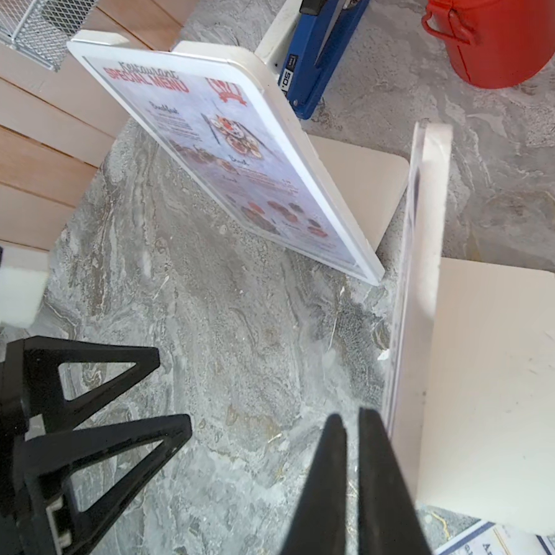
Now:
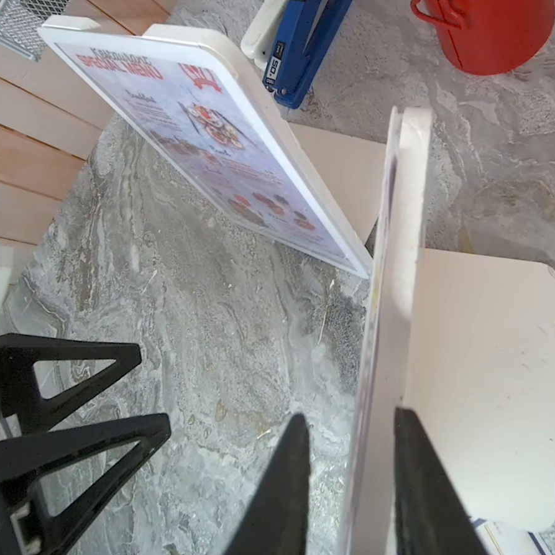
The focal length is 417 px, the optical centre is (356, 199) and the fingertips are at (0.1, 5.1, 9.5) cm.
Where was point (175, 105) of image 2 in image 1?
[198, 116]
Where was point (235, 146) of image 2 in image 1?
[254, 156]
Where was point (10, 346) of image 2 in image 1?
[38, 348]
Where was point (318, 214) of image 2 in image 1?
[332, 222]
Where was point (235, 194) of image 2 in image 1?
[250, 202]
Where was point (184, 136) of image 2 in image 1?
[204, 146]
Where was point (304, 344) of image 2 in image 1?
[315, 349]
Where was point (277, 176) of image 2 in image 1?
[294, 185]
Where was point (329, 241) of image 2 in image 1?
[341, 248]
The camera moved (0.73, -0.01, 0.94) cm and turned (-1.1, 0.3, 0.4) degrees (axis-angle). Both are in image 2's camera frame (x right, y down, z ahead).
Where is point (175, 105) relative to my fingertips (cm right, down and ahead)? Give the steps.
Match in image 1: (198, 116)
Lens distortion: small
With the camera's turn undone = (198, 116) rotated by (1.1, -0.3, -0.4) degrees = (194, 109)
Disparity in x = 194 - 175 = 19 px
Pixels from centre = 194 - 356 = -162 px
Depth = (focal length * move right - pixels from centre * move ahead) / disparity = (417 * 0.73 - (-162) * 0.94) / 19 = (304.41 - (-152.28)) / 19 = 456.69 / 19 = 24.0 cm
Right of the camera ~ -10.4 cm
Down from the camera ~ -5.0 cm
From the fingertips = (right, down, depth) - fingertips = (-10.4, -5.0, 24.0) - (0.1, 5.1, 9.5) = (-10.5, -10.1, 14.5) cm
Between the fingers? no
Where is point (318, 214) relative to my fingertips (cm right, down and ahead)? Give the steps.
Match in image 1: (332, 222)
Lens distortion: small
With the camera's turn undone = (332, 222) rotated by (1.1, -0.3, -0.4) degrees = (330, 214)
Disparity in x = 330 - 318 = 12 px
Pixels from centre = 330 - 356 = -26 px
Depth = (focal length * move right - pixels from centre * move ahead) / disparity = (417 * 0.73 - (-26) * 0.94) / 12 = (304.41 - (-24.44)) / 12 = 328.85 / 12 = 27.4 cm
Right of the camera = (x - centre x) * depth / focal length = (318 - 356) * 27.4 / 417 = -2.5 cm
Down from the camera = (y - centre y) * depth / focal length = (214 - 199) * 27.4 / 417 = 1.0 cm
From the fingertips = (right, down, depth) - fingertips = (-2.5, 1.0, 27.4) - (0.1, 5.1, 9.5) = (-2.6, -4.1, 17.9) cm
Between the fingers? no
